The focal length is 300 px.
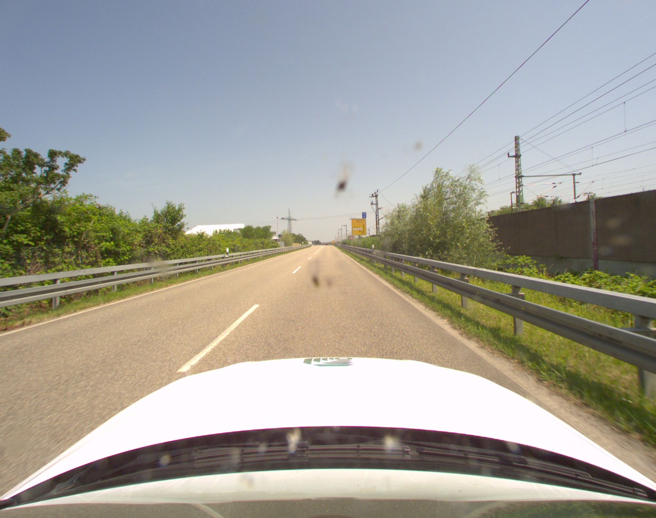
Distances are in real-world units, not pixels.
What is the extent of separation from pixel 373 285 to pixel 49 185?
9.86m

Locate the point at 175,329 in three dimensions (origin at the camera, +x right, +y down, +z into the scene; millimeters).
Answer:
(-2754, 1243, 5450)

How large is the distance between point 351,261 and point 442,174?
355 inches

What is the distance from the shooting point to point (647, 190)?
934 centimetres

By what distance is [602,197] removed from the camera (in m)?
10.9

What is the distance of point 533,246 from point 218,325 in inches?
602

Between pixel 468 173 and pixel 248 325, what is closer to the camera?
pixel 248 325

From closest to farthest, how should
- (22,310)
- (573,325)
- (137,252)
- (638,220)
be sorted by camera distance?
(573,325) → (22,310) → (638,220) → (137,252)

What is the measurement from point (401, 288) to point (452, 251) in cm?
660

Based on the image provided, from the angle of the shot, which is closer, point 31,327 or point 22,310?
point 31,327

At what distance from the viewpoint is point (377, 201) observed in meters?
58.1

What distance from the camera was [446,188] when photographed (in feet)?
51.4

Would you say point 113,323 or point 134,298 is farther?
point 134,298

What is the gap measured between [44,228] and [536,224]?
1918cm

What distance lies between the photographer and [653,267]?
943 centimetres

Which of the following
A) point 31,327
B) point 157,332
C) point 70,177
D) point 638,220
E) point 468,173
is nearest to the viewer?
point 157,332

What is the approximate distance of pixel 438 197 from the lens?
15472 millimetres

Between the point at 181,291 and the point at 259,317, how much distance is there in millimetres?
4808

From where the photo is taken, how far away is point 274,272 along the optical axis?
14883 millimetres

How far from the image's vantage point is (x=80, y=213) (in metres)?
9.58

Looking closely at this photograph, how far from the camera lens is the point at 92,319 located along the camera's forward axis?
20.1ft

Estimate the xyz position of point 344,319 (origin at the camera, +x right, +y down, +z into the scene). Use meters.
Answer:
(0.32, 1.18, 6.03)

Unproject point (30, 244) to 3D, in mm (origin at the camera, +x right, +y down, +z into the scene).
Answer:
(-8387, -406, 8337)
